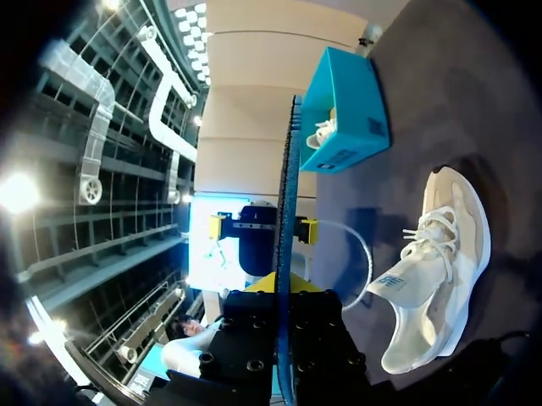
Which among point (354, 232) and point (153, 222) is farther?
point (153, 222)

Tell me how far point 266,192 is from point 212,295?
5.589ft

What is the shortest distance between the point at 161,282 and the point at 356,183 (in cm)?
713.3

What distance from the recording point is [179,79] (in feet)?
12.179

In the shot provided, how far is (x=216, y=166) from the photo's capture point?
193.4cm

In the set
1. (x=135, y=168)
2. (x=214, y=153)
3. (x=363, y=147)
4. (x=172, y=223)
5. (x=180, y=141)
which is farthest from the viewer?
(x=172, y=223)

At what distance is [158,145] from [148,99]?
169.8 cm

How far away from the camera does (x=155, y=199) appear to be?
5070mm

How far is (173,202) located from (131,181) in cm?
179.1

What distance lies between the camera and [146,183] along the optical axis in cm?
451.5

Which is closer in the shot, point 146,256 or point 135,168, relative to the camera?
point 135,168

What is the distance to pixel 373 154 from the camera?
409 mm

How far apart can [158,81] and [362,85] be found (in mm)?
5637

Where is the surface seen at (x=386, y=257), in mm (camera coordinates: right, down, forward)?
(234, 112, 343)

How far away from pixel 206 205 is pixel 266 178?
73.9 centimetres

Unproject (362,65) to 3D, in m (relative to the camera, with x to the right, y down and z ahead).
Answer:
(0.217, -0.392, 0.336)

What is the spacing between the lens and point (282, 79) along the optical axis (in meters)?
1.883

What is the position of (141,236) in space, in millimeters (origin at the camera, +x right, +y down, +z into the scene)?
(-4598, 923, 4420)

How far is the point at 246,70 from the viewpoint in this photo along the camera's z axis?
5.553 ft

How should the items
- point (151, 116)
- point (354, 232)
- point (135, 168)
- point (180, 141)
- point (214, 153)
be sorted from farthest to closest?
1. point (180, 141)
2. point (135, 168)
3. point (151, 116)
4. point (214, 153)
5. point (354, 232)

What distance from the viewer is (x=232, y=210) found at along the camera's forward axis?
1.814 metres

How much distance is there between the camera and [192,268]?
1696mm
